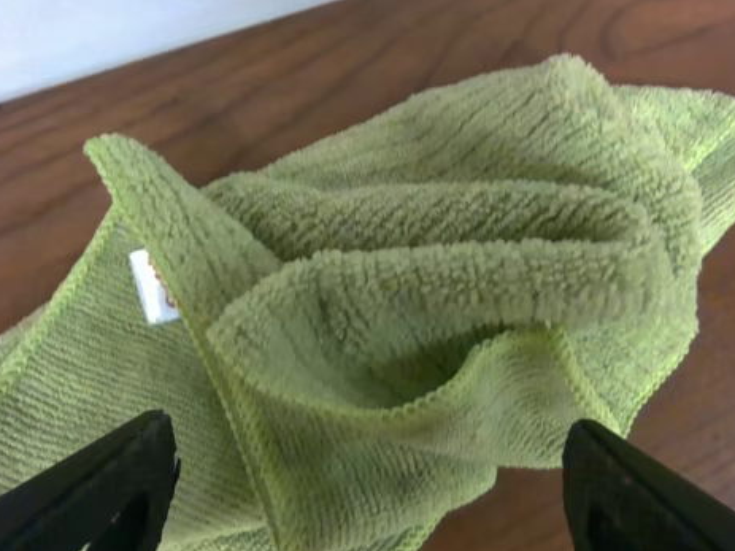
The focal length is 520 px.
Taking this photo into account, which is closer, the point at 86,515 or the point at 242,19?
the point at 86,515

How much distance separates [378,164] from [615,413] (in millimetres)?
103

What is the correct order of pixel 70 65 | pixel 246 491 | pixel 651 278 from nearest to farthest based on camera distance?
pixel 651 278, pixel 246 491, pixel 70 65

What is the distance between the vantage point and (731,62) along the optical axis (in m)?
0.20

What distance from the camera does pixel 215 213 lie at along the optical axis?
134 millimetres

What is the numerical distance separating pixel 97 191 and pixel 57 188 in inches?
0.51

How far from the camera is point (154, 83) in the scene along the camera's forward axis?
182 mm

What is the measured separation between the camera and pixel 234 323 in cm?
11.2

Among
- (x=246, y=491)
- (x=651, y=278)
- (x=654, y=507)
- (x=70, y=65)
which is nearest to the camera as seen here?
(x=654, y=507)

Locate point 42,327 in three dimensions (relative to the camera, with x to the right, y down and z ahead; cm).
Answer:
(-8.3, 1.3, 13.1)

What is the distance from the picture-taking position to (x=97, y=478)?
70 millimetres

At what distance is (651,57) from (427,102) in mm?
102

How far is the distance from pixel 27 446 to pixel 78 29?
0.14 meters

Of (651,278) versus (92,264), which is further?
(92,264)

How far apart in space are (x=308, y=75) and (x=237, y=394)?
0.394 ft

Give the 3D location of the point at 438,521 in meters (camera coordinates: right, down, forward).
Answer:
(0.020, 0.070, 0.146)

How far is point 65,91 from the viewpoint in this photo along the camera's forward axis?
0.18m

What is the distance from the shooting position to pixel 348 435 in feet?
0.41

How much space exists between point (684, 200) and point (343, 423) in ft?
0.32

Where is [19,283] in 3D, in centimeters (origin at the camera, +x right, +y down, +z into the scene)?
(-10.8, 0.2, 15.9)

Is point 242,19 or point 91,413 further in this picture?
point 242,19

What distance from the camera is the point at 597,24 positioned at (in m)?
0.20

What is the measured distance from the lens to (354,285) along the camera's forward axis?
116 mm
